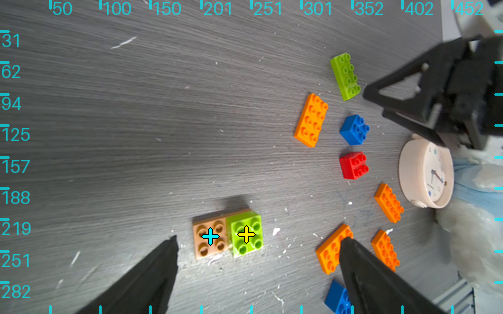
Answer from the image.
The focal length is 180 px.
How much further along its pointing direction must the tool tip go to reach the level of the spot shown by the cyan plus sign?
57 millimeters or so.

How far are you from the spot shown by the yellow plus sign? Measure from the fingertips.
The spot shown by the yellow plus sign is 79 millimeters away.

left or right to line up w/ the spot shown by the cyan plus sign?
Left for the spot shown by the cyan plus sign.

